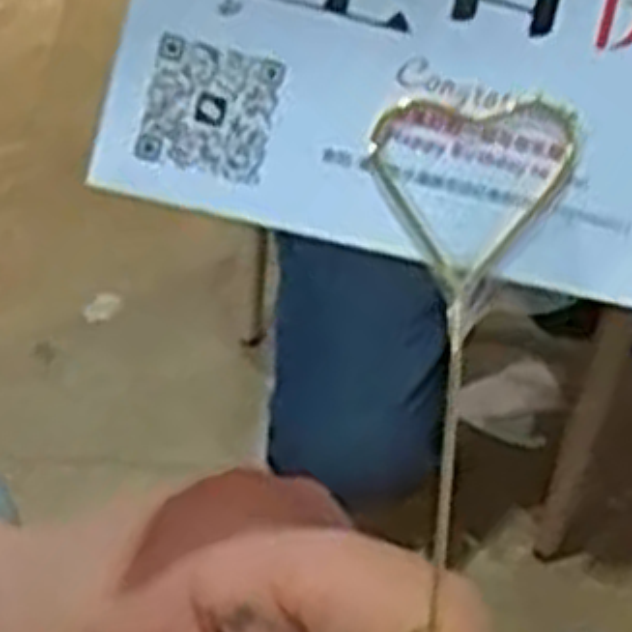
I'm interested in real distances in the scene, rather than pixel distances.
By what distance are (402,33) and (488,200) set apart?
1.06 inches

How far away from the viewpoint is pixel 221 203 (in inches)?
7.97

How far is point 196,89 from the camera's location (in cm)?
19.9

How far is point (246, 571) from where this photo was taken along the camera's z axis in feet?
0.757

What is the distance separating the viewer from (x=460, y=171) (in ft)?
0.680

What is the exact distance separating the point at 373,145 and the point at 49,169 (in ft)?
4.914

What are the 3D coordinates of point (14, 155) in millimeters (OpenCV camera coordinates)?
(-342, -184, 1679)

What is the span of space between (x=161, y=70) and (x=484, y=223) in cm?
5.1

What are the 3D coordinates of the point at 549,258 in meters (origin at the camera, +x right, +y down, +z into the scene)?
(0.035, -0.009, 0.214)

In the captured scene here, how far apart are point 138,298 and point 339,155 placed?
1369 mm

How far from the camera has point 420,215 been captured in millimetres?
207

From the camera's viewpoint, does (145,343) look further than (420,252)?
Yes

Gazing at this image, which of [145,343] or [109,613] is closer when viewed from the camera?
[109,613]

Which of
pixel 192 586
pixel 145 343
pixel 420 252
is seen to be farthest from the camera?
pixel 145 343

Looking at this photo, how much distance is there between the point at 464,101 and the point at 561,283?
31mm

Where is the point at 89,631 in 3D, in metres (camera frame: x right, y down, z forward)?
(-0.036, 0.050, 0.243)

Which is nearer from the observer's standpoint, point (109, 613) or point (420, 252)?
point (420, 252)

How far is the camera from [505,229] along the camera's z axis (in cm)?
21.1

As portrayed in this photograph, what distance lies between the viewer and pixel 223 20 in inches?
7.80

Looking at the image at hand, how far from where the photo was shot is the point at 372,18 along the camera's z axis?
0.202m

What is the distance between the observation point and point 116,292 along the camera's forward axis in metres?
1.569

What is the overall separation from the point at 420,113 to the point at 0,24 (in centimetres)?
177.7

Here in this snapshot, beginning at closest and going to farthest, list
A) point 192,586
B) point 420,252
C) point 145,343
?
1. point 420,252
2. point 192,586
3. point 145,343
